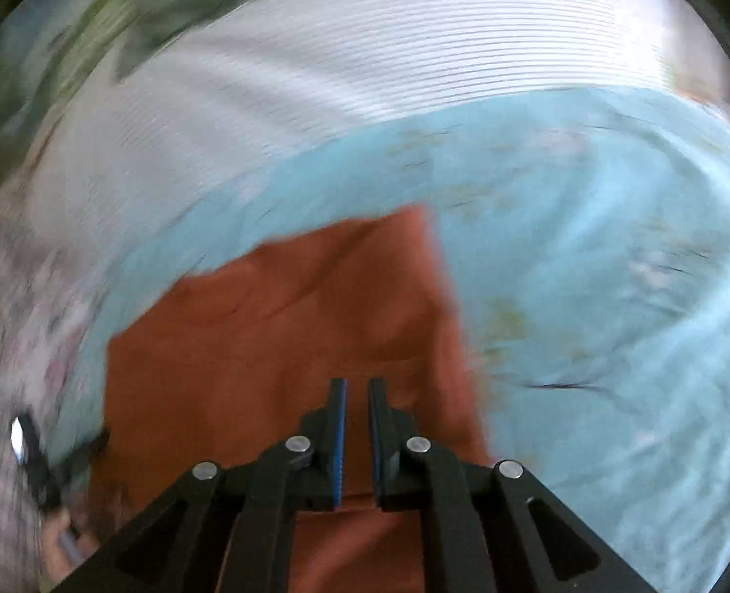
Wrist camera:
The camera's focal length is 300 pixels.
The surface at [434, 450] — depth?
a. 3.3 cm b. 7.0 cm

b

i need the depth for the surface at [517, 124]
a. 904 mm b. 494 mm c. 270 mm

c

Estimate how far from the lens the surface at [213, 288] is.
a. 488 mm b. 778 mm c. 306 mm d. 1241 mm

c

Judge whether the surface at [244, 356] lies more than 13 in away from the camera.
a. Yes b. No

b

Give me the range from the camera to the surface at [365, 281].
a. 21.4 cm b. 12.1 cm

a

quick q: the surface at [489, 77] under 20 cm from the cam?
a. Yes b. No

b

